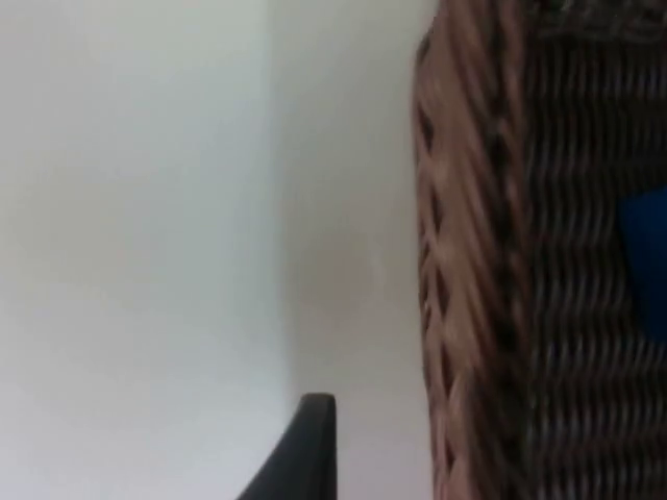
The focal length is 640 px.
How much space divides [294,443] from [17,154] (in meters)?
0.111

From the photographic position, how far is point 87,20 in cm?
17.7

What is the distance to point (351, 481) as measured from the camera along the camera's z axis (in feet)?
0.659

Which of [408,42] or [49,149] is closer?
[49,149]

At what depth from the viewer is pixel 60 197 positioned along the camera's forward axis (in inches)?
6.92

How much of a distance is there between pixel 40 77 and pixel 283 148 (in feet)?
0.226

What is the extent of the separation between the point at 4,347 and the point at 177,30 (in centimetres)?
10.0

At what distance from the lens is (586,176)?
21.4 centimetres

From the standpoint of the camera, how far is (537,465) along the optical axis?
21.1 cm

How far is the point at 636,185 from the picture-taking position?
219 millimetres

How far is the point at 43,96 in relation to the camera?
0.174 m

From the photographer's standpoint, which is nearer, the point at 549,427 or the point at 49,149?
the point at 49,149

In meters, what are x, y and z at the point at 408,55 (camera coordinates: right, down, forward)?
(0.023, -0.067, 0.209)

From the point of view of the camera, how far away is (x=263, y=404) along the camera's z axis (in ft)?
0.635

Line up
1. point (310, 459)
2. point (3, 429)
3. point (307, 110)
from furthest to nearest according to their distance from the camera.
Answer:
point (307, 110), point (3, 429), point (310, 459)

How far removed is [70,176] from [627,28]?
0.614ft

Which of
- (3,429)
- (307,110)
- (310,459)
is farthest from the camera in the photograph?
(307,110)

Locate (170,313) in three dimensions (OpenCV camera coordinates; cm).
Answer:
(-4.8, 1.5, 18.5)

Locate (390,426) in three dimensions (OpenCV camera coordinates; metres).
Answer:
(0.017, 0.053, 0.205)

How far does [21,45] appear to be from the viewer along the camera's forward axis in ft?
0.564

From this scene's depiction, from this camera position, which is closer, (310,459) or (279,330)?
(310,459)

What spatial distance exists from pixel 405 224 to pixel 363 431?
0.222ft

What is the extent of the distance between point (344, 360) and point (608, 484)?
102 mm
